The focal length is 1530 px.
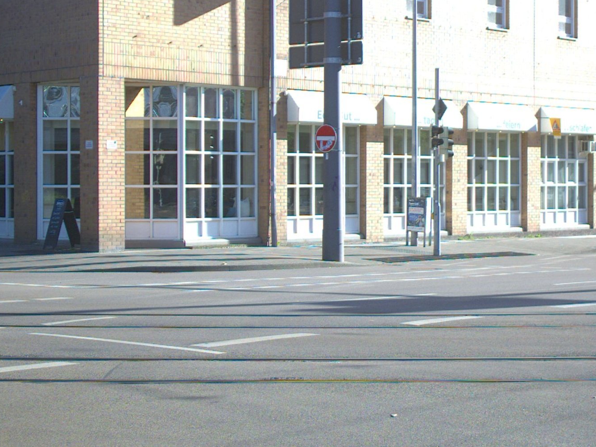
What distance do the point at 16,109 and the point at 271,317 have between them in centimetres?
2031

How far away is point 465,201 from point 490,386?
3211cm

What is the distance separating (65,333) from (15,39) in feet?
73.0

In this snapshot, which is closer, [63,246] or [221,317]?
[221,317]

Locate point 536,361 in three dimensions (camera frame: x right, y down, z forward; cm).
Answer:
(203, 116, 1302)

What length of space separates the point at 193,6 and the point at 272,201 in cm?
537

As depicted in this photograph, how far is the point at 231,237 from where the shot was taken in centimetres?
3684

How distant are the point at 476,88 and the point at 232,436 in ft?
115

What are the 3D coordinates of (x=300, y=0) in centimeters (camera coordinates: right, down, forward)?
(6, -551, 3799)

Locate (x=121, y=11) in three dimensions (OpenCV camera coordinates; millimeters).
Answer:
(-3914, -4658, 33801)

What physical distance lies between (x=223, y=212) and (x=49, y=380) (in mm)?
33159

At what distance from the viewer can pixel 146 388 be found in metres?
11.4

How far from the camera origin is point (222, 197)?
148 ft

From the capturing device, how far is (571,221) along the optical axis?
47.9m

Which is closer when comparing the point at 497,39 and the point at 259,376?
the point at 259,376

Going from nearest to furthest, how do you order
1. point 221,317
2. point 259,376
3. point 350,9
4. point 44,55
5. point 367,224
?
point 259,376
point 221,317
point 350,9
point 44,55
point 367,224

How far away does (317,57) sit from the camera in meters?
34.4

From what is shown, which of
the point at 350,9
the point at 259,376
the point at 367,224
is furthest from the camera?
the point at 367,224

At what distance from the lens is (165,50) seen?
3477cm

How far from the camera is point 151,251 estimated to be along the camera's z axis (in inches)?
1357

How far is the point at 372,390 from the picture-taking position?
11229 millimetres

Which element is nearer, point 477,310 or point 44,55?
point 477,310

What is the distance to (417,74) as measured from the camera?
136 feet
